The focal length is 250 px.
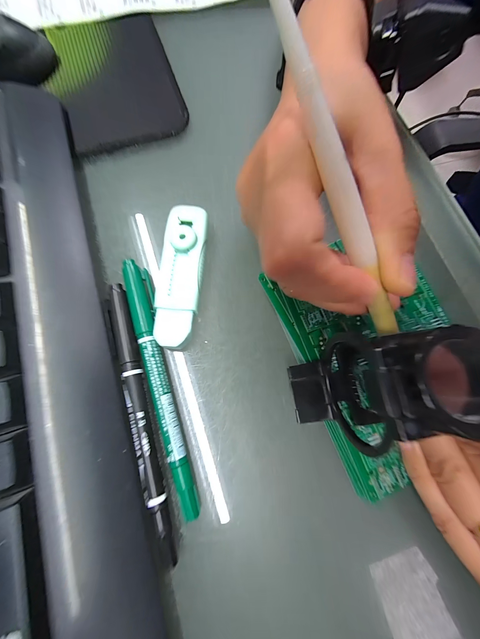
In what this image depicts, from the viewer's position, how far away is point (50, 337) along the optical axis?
4.85 inches

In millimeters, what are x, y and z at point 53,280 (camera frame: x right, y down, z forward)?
(-102, -21, 133)

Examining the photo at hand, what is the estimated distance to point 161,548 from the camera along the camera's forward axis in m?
0.113

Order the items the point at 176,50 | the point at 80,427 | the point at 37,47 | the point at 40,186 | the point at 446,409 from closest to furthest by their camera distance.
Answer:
the point at 446,409 < the point at 80,427 < the point at 40,186 < the point at 37,47 < the point at 176,50

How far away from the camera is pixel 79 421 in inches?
4.58

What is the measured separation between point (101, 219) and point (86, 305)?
2.64 inches

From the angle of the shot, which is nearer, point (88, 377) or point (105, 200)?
point (88, 377)

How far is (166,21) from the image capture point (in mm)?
220

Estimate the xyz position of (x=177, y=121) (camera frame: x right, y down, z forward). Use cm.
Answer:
(-4.8, -15.2, 18.6)

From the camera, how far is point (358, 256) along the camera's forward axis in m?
0.095

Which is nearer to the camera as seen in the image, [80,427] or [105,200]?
[80,427]

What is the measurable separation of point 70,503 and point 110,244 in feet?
0.457

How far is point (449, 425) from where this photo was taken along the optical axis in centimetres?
8.4

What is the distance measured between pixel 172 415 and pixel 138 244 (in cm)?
11.1

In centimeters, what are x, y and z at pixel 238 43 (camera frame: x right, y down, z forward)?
(-0.2, -25.2, 22.1)

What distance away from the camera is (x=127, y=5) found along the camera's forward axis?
21.6cm

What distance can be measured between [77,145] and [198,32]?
165 millimetres

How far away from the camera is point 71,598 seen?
97mm

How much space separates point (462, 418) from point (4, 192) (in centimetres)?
24.2

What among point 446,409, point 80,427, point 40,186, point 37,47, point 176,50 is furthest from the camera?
point 176,50

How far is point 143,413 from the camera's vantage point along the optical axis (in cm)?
12.7

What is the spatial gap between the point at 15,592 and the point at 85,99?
29.4 centimetres

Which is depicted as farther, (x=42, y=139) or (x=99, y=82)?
(x=99, y=82)
